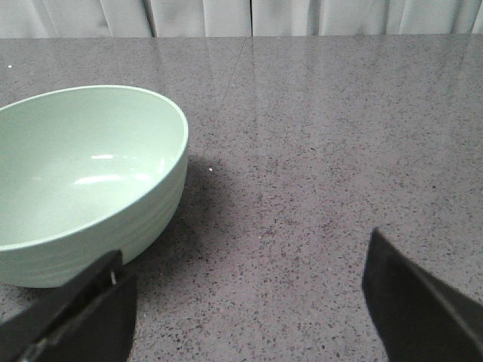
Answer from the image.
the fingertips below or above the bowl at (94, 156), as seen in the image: below
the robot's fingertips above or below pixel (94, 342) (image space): above
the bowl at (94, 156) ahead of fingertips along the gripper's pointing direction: 26.1 centimeters
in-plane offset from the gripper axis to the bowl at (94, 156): left 15.1 centimeters / down 4.7 centimeters
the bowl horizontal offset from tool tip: left 15.1 centimeters
